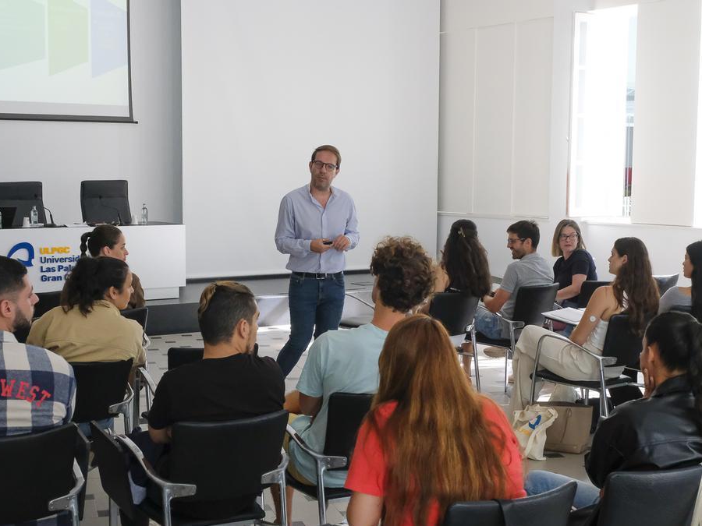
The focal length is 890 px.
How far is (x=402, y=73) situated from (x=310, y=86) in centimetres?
127

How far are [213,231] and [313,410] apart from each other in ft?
23.0

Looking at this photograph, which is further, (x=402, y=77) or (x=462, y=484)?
(x=402, y=77)

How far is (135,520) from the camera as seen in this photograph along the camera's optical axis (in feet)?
9.34

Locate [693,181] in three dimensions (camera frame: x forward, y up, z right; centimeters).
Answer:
(842, 78, 325)

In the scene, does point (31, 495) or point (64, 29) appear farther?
point (64, 29)

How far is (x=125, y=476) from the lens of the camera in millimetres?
2697

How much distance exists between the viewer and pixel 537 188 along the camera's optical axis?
33.0 feet

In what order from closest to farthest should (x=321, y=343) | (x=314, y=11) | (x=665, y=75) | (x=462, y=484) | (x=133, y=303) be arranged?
(x=462, y=484) < (x=321, y=343) < (x=133, y=303) < (x=665, y=75) < (x=314, y=11)

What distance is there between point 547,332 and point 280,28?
6467mm

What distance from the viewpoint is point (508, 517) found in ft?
6.20

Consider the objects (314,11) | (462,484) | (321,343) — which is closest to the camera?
(462,484)

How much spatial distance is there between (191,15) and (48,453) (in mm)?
7767

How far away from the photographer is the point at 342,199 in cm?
550

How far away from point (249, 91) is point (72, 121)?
1943 mm

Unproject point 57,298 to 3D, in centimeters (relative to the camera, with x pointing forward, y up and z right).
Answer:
(483, -20, -160)

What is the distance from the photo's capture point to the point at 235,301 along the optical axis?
2796 millimetres

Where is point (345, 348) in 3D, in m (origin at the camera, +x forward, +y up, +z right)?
(2.95, -0.29, -0.02)

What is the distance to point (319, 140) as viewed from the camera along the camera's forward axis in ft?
34.2

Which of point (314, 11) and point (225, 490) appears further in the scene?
point (314, 11)

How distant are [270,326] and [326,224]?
11.0ft

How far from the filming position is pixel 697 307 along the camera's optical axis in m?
4.66

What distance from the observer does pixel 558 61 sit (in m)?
9.61
